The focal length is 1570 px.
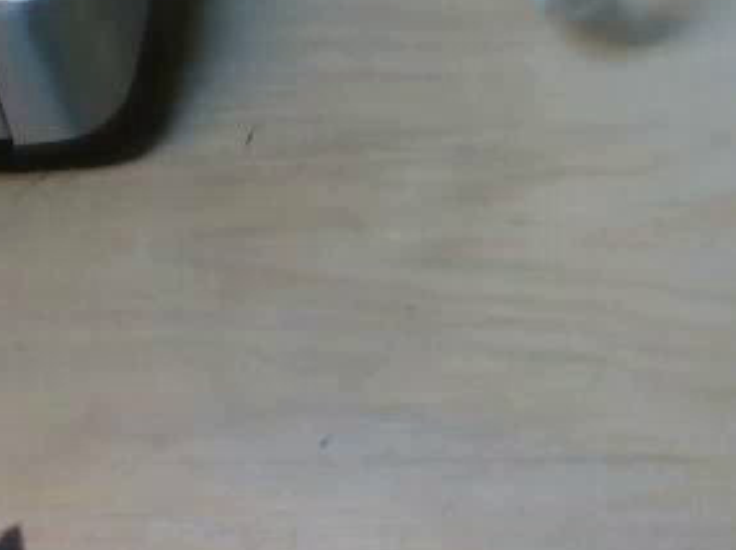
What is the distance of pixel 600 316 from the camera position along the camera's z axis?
32.1cm

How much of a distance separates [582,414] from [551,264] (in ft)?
0.119

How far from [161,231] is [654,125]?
11.2cm

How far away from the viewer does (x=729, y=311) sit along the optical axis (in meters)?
0.316

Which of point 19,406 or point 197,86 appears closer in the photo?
point 19,406

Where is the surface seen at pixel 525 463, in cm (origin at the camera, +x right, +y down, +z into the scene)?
(3.1, 3.7, 30.7)

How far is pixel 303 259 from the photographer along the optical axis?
0.344 metres

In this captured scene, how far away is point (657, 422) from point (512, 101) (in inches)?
3.45

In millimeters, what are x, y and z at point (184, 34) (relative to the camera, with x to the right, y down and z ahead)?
(-44, -58, 386)

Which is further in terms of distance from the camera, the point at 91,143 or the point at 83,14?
the point at 91,143

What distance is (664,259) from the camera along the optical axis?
325 millimetres

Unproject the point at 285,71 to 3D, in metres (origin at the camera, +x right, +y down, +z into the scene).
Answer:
(-0.019, -0.048, 0.374)

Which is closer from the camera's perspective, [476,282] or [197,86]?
[476,282]

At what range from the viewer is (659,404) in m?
0.308

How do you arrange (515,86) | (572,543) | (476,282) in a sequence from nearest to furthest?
(572,543)
(476,282)
(515,86)

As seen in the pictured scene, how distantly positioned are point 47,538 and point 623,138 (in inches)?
5.80

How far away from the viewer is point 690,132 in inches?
13.45

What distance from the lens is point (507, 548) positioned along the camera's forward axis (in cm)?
29.8

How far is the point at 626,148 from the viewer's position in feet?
1.123

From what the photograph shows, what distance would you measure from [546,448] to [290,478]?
51mm

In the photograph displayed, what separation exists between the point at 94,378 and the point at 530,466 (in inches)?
3.78

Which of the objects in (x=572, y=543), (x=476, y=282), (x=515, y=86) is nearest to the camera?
(x=572, y=543)

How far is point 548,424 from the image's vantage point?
310 millimetres
